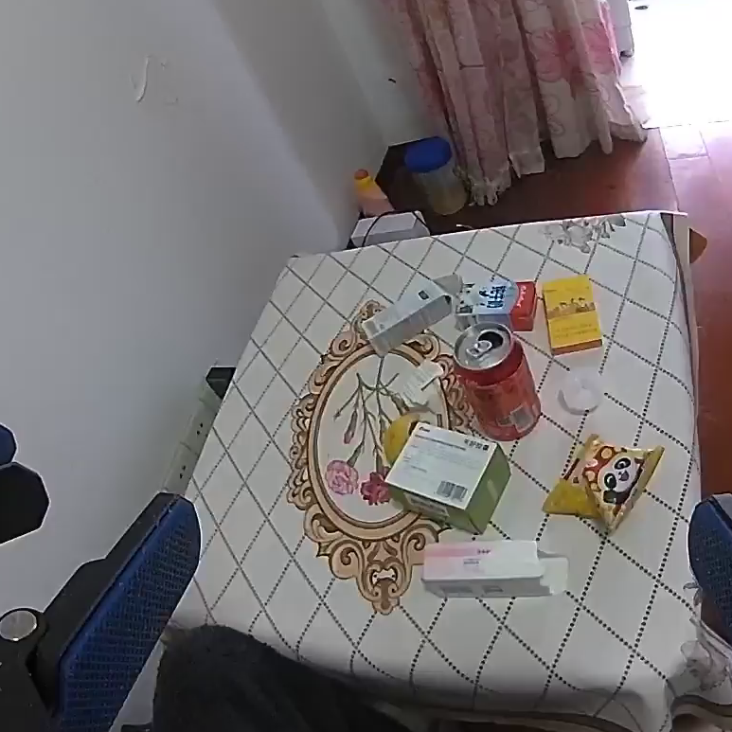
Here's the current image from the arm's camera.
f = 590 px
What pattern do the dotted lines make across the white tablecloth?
A diamond grid

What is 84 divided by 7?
It is 12

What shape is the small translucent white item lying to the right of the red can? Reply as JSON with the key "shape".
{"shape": "round"}

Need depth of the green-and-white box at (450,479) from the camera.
495 millimeters.

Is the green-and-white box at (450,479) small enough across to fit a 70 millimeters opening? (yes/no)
No.

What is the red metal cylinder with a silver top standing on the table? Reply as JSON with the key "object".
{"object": "drink can"}

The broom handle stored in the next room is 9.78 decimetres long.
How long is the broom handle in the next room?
The broom handle is 9.78 decimetres long.

